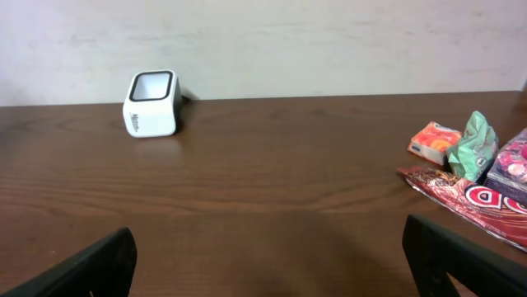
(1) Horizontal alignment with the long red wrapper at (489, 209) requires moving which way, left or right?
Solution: Right
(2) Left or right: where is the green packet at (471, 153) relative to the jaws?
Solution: Right
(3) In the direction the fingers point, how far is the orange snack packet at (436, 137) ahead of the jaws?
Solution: Approx. 0.292 metres
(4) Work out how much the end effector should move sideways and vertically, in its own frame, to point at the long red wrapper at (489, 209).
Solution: Right 0.247 metres; down 0.110 metres
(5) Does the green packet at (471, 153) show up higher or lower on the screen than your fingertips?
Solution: Higher
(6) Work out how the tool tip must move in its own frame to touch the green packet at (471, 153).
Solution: Right 0.261 metres; down 0.073 metres; forward 0.227 metres
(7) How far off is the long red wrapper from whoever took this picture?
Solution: Approx. 0.287 metres
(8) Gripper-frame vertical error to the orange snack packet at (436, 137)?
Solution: Down 0.078 metres
